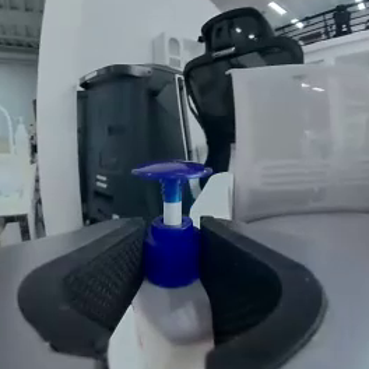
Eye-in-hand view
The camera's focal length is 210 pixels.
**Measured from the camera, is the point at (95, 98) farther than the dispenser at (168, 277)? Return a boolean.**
True

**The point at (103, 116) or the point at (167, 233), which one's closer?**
The point at (167, 233)

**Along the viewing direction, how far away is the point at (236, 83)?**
Around 0.560 m

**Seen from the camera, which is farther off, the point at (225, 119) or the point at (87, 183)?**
The point at (87, 183)

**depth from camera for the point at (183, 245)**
Around 0.108 m

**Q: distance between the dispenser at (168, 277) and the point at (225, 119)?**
Around 0.777 m

